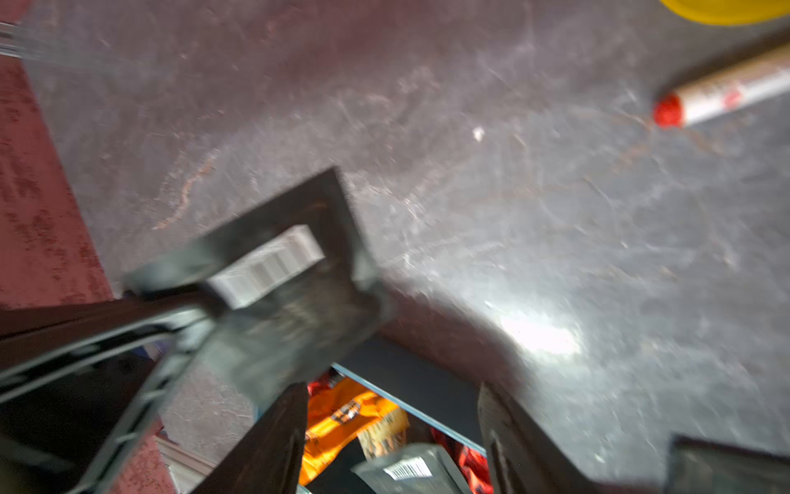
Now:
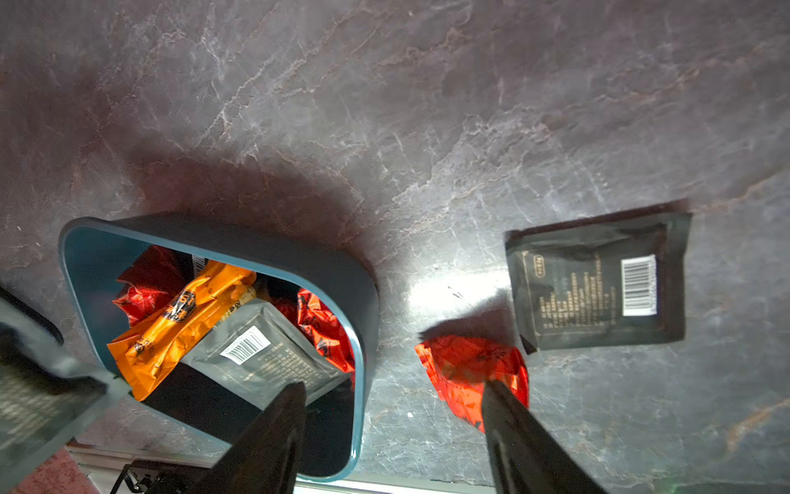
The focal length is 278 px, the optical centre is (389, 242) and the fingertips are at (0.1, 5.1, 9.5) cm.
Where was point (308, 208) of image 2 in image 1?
[468, 348]
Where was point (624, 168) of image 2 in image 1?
out of view
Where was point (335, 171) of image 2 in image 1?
[505, 331]
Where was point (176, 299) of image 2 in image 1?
[344, 405]
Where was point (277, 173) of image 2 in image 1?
[445, 314]
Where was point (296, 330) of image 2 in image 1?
[457, 470]
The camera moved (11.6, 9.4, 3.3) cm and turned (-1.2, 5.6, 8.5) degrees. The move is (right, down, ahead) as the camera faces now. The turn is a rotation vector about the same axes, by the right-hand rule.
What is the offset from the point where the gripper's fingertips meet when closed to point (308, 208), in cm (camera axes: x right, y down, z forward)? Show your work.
In image 1: (468, 348)
Lens distortion: small
Without the rotation = (468, 348) rotated by (1.2, -5.6, -8.5) degrees = (453, 328)
Parallax in x = 453 - 308 = 145 px
Pixels from centre = 453 - 389 = 64 px
Depth = (focal length * move right - pixels from centre * move ahead) / parallax = (278 * 11.6 - 64 * 3.3) / 145 = (3224.8 - 211.2) / 145 = 3013.6 / 145 = 20.8 cm
Right of the camera = (x - centre x) * depth / focal length = (308 - 389) * 20.8 / 278 = -6.1 cm
Down from the camera = (y - centre y) * depth / focal length = (208 - 242) * 20.8 / 278 = -2.5 cm
From the fingertips = (right, down, depth) - fingertips = (-6.1, -2.5, 20.8) - (0.1, 5.1, 9.5) = (-6.2, -7.6, 11.3) cm
Would closing now pinch that exact spot? no
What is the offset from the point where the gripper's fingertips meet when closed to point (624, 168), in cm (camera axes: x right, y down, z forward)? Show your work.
In image 1: out of view, so can't triangulate
Depth by eye: about 14.8 cm
Right of the camera: about 12.6 cm
Down from the camera: about -3.7 cm
From the fingertips = (right, down, depth) - fingertips = (12.6, -3.7, 14.8) - (0.1, 5.1, 9.5) = (12.5, -8.8, 5.3) cm
Would closing now pinch that exact spot? no
